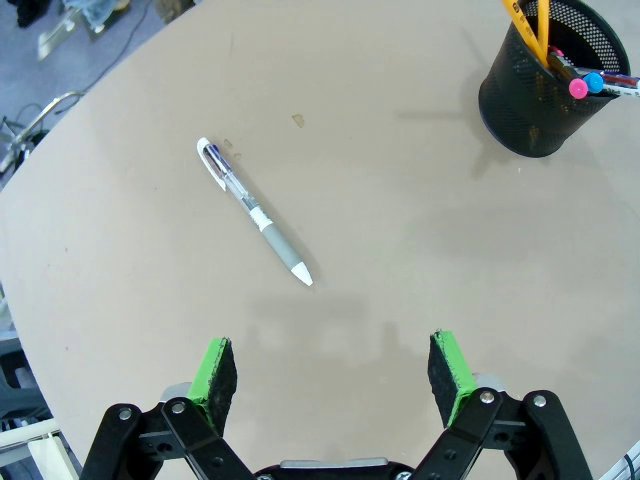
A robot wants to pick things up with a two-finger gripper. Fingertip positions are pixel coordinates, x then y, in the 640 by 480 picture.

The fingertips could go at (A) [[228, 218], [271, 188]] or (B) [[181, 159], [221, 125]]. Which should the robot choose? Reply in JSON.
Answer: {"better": "A", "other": "off_balance"}

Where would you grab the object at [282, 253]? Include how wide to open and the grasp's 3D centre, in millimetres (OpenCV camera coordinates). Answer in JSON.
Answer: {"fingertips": [[235, 219], [269, 191]], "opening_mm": 32, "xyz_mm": [-49, -29, 259]}

